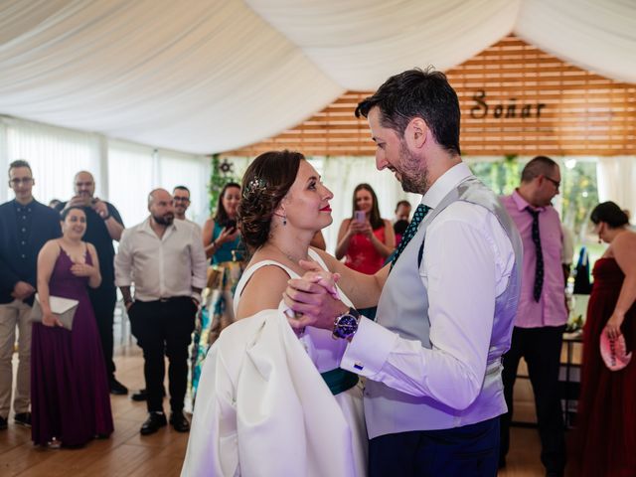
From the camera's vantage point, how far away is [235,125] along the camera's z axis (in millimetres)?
10164

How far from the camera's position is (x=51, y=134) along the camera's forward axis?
7.71 metres

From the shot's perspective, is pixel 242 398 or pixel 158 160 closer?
pixel 242 398

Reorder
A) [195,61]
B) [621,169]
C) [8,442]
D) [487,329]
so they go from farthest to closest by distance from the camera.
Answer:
[621,169]
[195,61]
[8,442]
[487,329]

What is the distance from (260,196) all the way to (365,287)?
1.49 ft

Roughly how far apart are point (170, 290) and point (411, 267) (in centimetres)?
353

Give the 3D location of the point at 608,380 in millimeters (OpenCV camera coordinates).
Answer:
(1681, 819, 3596)

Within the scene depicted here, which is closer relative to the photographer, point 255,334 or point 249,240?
point 255,334

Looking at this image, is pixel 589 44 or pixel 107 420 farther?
pixel 589 44

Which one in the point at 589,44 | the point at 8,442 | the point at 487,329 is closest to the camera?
the point at 487,329

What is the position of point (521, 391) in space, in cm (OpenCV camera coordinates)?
(182, 136, 555)

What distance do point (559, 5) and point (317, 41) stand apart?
2.96m

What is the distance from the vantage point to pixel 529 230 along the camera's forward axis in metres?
3.69

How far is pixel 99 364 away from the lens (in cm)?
438

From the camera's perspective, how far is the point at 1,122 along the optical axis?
6.73 meters

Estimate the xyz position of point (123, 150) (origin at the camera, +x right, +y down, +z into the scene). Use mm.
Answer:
(-3032, -1373, 9703)

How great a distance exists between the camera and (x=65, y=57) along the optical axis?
17.7ft

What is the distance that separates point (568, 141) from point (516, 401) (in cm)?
685

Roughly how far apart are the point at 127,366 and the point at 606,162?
8342 millimetres

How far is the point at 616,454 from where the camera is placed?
3.44 meters

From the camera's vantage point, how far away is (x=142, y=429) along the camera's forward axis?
443cm

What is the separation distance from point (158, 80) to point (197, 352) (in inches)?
139

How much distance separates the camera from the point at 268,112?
10250 millimetres
